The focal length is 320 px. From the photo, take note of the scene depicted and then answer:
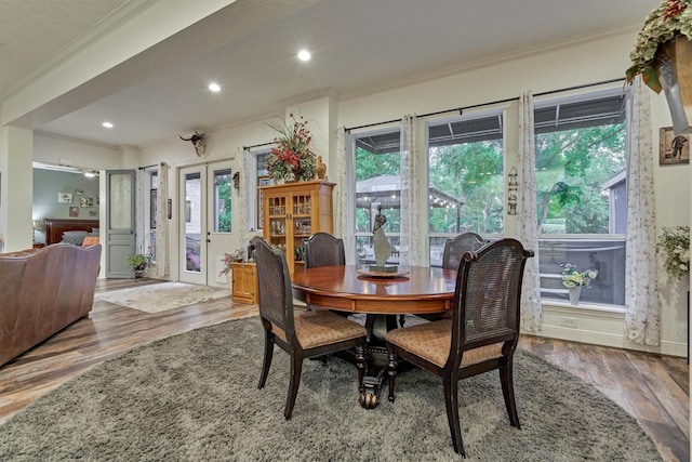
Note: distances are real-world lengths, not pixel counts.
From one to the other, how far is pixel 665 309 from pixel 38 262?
5208 millimetres

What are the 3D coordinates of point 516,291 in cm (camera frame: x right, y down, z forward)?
(87, 31, 166)

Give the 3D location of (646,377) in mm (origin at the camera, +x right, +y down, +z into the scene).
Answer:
(2148, 1045, 2326)

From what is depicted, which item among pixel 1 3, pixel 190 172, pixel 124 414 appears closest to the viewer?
pixel 124 414

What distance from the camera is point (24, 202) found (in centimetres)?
438

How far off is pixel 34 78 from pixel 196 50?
2.72 m

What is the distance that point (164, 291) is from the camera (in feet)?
17.5

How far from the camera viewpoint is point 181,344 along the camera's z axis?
2883 millimetres

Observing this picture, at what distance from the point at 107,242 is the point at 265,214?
4491 mm

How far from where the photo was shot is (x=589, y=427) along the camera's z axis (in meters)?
1.69

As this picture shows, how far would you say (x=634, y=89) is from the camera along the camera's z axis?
2.81 m

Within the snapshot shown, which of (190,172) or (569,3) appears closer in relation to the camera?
(569,3)

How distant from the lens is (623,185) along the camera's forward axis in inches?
119

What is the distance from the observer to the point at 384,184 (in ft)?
13.9

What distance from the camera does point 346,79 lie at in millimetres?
3893

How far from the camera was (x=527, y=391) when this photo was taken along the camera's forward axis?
207 centimetres

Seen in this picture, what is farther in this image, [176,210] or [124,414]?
[176,210]

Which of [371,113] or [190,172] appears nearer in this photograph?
[371,113]

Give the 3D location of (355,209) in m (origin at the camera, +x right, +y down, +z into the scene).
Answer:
(0.12, -0.29, 4.40)

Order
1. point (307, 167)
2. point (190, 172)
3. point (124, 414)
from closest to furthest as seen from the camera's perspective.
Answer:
1. point (124, 414)
2. point (307, 167)
3. point (190, 172)

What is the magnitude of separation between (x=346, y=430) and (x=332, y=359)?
2.89 ft

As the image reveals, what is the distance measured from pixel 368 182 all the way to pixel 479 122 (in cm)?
151

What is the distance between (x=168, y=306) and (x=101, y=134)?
3.94 metres
